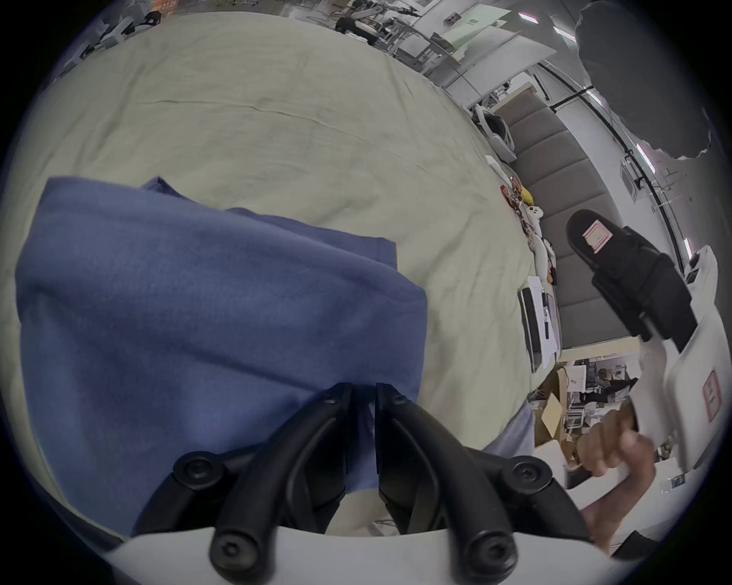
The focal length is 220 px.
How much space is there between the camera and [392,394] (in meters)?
0.093

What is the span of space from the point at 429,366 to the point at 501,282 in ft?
0.694

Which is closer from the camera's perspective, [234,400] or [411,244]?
[234,400]

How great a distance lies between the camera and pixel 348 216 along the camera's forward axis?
162 mm

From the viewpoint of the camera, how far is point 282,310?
10.8 centimetres

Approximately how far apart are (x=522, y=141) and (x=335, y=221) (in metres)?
1.018

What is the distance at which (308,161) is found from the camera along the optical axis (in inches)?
6.06

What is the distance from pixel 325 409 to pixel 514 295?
0.363 meters

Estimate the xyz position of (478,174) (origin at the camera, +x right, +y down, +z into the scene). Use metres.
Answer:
(0.245, -0.260, 0.385)

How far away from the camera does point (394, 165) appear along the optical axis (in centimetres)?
21.6

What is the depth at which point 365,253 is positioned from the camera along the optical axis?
0.495 ft

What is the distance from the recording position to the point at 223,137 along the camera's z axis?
11.6cm

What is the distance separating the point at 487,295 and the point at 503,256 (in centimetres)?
12.5

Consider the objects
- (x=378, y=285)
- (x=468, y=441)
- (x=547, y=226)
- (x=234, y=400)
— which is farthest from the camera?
(x=547, y=226)

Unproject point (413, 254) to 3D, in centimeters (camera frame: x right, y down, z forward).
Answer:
(4.4, -3.5, 19.2)

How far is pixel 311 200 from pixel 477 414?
0.878 feet

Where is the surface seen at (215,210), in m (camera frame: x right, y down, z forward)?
(-0.083, -0.046, 0.095)

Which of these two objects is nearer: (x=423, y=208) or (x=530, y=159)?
(x=423, y=208)

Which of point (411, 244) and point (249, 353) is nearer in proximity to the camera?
point (249, 353)

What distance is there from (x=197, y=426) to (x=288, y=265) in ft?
0.324

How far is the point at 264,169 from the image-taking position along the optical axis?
5.17 inches

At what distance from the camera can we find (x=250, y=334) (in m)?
0.097

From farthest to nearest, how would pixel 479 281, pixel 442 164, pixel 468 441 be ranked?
pixel 442 164 → pixel 479 281 → pixel 468 441
